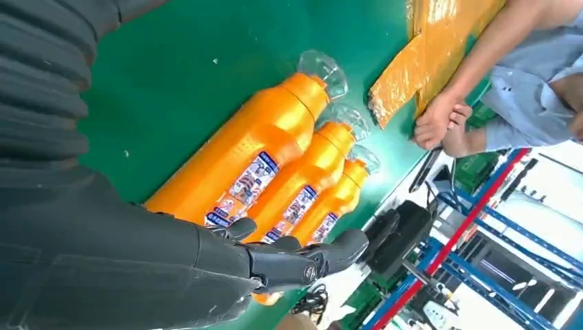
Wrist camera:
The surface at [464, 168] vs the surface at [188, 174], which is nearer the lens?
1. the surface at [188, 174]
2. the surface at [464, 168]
1

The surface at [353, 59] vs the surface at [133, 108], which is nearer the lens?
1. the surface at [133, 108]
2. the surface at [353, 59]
1

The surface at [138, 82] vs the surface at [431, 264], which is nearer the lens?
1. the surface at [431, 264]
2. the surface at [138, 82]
2

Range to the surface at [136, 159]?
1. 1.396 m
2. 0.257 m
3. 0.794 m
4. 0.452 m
2

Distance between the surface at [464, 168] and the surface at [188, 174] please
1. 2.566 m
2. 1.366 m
1

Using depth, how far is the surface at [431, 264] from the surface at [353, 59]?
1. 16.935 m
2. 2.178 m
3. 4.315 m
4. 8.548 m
2

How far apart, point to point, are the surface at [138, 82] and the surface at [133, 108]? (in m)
0.021 m.

